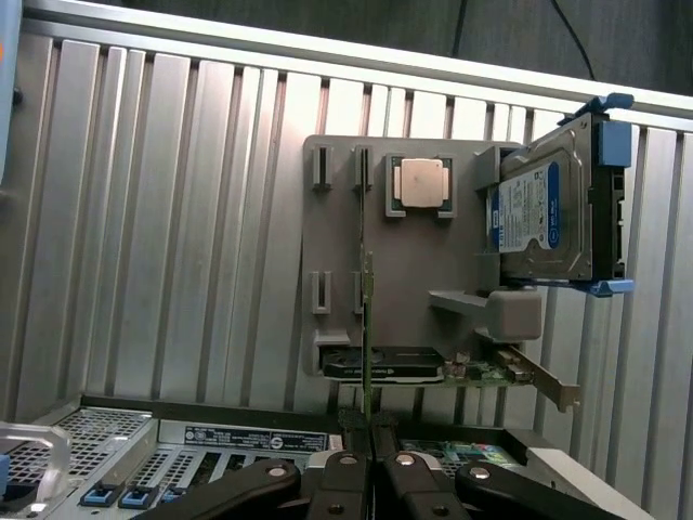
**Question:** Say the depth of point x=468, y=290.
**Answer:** 0.397 m

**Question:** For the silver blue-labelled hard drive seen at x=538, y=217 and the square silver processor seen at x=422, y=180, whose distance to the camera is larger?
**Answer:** the square silver processor

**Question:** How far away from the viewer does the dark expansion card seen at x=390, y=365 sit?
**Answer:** 0.315 m

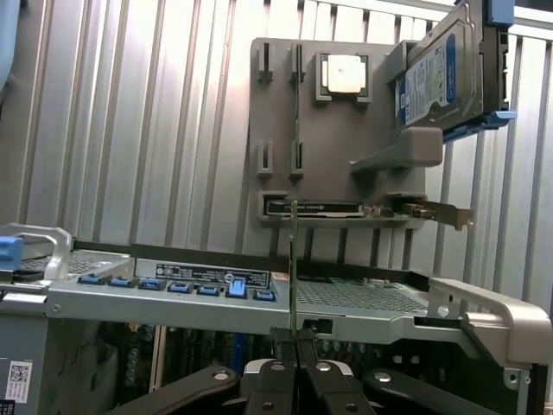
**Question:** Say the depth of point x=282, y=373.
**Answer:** 0.095 m

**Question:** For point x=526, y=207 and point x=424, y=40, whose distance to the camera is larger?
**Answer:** point x=526, y=207

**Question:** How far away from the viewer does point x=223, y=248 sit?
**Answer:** 0.384 m

